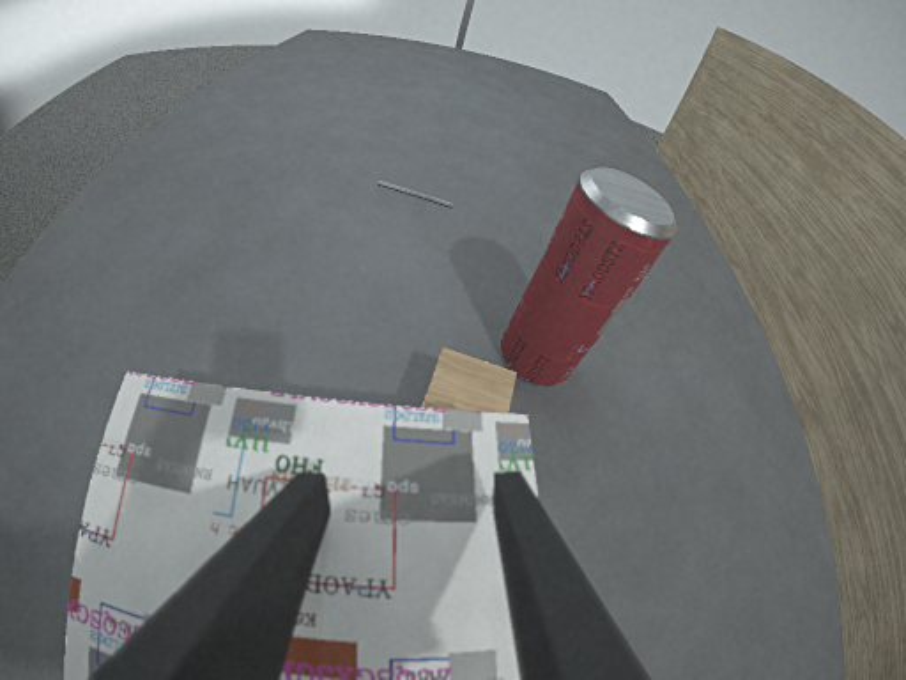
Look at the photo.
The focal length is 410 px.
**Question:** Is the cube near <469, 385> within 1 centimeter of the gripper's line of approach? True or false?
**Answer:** False.

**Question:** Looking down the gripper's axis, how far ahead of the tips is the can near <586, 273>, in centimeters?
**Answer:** 9 centimeters.

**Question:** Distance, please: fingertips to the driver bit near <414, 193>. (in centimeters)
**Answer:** 31 centimeters.

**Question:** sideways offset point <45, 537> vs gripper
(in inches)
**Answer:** Left 8 inches.

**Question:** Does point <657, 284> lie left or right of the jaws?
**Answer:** Right.

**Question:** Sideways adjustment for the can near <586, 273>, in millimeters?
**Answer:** Right 76 millimeters.

